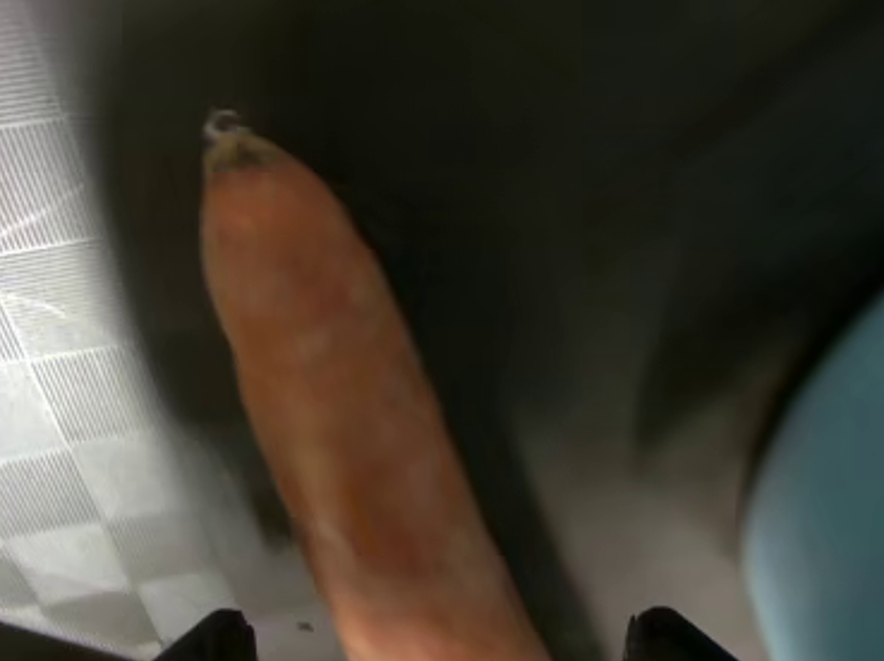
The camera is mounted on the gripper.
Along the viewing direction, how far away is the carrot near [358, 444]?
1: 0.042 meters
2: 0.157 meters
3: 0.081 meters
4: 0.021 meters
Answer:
3
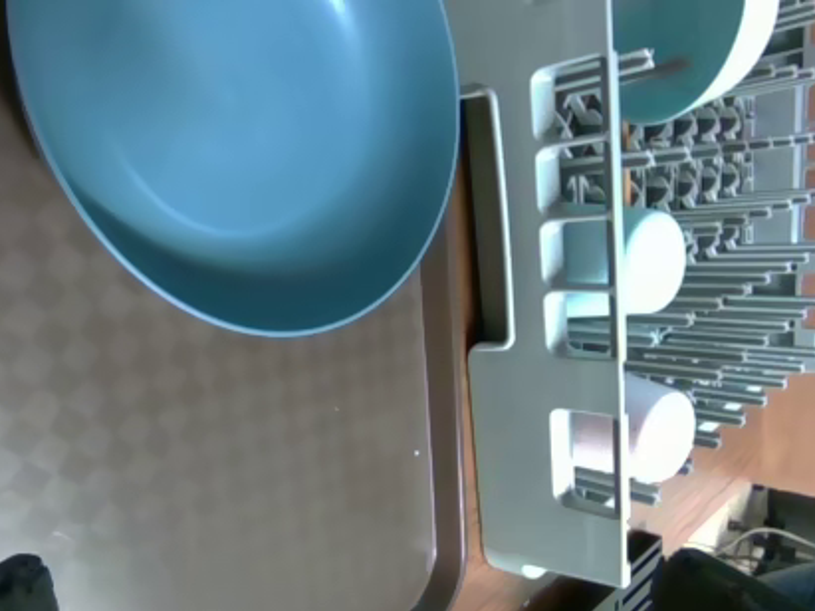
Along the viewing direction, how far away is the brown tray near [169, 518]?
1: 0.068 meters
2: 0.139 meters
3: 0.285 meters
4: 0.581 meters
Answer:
3
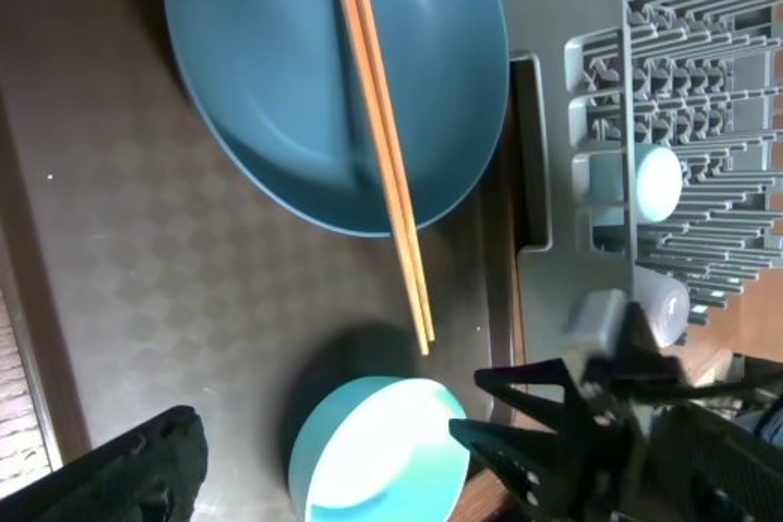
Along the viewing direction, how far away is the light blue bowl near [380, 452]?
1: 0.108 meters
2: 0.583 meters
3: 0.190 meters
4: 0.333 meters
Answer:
4
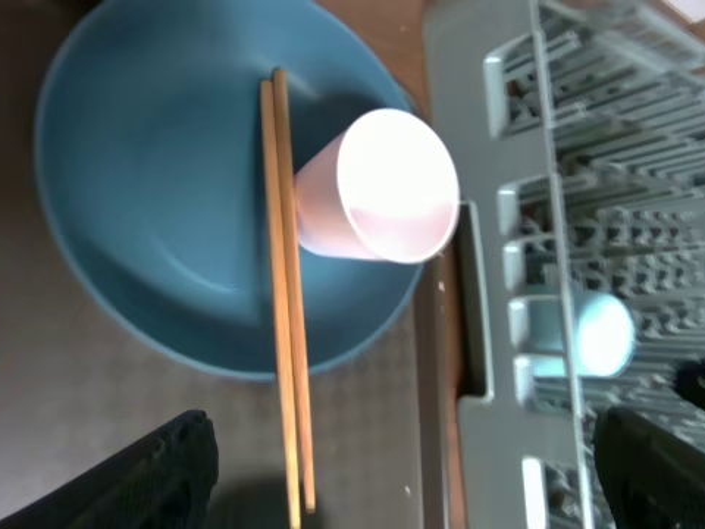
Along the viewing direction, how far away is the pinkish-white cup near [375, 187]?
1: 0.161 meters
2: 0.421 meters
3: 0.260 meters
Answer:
3
